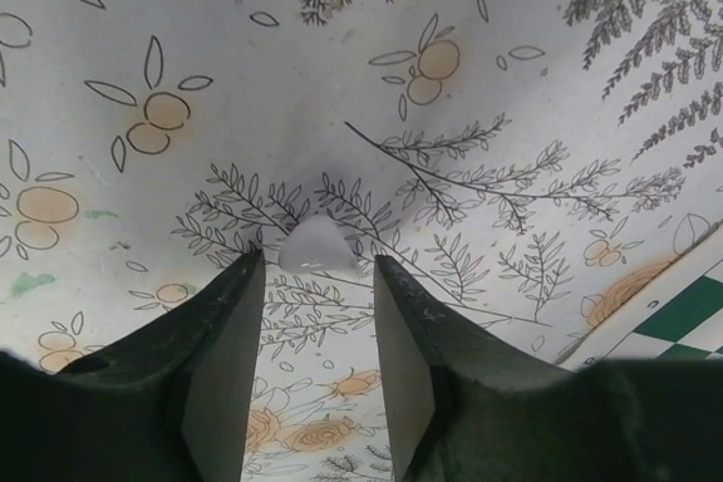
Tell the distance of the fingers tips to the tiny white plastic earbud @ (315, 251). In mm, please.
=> 3 millimetres
